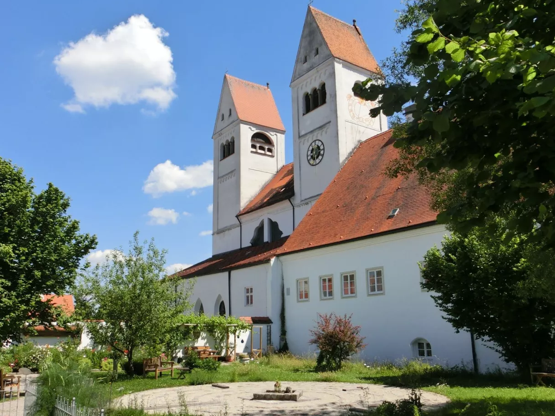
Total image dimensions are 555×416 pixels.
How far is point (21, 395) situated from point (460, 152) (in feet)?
53.6

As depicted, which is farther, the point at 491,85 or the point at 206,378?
the point at 206,378

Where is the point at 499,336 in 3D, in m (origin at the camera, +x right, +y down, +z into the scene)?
(6.63, 3.84, 14.67)

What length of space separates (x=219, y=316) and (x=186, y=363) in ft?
17.1

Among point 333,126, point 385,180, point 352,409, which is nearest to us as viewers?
point 352,409

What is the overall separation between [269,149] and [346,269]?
800 inches

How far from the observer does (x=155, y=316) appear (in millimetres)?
17599

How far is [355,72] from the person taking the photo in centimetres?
3169

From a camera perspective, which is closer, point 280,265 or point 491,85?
point 491,85

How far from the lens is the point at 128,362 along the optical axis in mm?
19378

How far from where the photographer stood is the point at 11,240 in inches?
603

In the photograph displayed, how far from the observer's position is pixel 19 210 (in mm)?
15610

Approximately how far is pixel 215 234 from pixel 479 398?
31.5 meters

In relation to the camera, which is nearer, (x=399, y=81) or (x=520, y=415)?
(x=520, y=415)

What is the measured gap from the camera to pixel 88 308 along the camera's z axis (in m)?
17.3

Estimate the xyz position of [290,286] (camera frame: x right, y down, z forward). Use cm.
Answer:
(71, 442, 2740)

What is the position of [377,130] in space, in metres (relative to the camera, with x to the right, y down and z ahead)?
(6.49, -5.03, 31.96)

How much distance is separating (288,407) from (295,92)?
25.8m

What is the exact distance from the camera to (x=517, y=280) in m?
14.1

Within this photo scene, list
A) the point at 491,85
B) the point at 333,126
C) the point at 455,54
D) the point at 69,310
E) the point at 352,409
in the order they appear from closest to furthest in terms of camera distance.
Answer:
the point at 455,54, the point at 491,85, the point at 352,409, the point at 69,310, the point at 333,126

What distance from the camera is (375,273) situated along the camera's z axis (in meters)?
22.2

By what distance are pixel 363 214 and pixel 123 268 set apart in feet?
39.1

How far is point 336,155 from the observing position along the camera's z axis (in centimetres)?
2975
